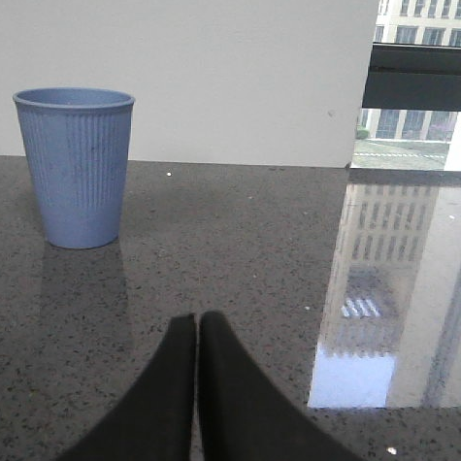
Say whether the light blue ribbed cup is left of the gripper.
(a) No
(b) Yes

(b)

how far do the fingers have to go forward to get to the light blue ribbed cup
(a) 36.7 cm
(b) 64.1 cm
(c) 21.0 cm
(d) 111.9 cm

(c)

